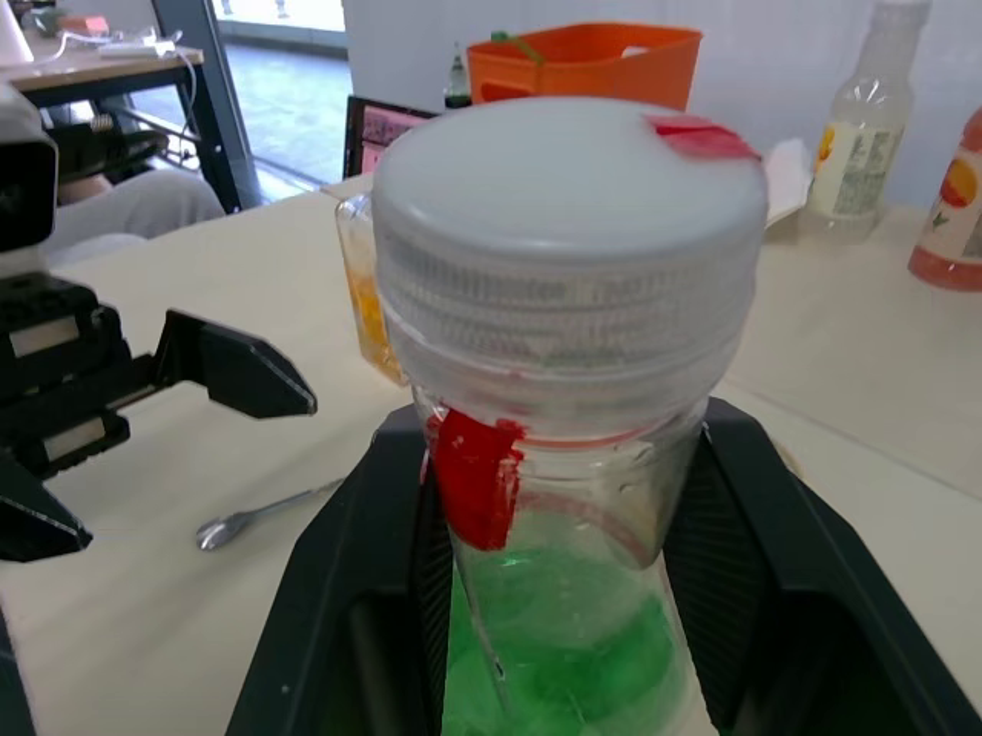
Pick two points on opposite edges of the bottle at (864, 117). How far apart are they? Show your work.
True size ≈ 5.8 cm
Edges: (832, 108), (902, 129)
Size in pixels = √((902 − 832)² + (129 − 108)²) = 73 px
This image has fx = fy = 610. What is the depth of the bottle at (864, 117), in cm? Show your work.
Depth = focal length × true size ÷ size in pixels = 610 × 5.8 ÷ 73 = 48.5 cm
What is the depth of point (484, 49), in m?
0.657
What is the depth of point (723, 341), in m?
0.059
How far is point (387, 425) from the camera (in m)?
0.075
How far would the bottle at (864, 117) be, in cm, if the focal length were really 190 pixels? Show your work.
Depth = focal length × true size ÷ size in pixels = 190 × 5.8 ÷ 73 = 15.1 cm
